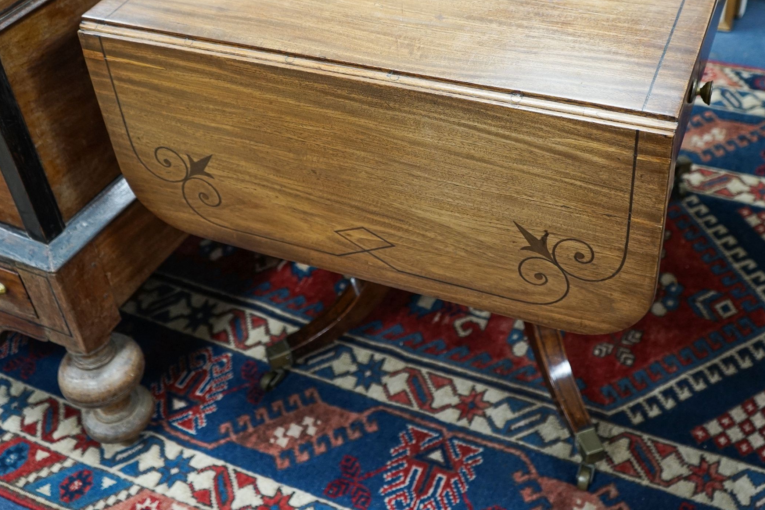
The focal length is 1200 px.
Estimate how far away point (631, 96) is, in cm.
112.0
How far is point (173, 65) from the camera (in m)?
1.245
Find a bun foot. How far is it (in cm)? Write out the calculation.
Location: (109, 390)
Endpoints: (96, 350), (125, 443)
Apparent span = √((125 − 96)² + (443 − 350)²) = 97 px
Physical span ≈ 12.0 cm
Depth = focal length × physical span ÷ apparent span = 1200 × 12.0 ÷ 97 = 148.5 cm
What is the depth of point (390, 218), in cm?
125.9
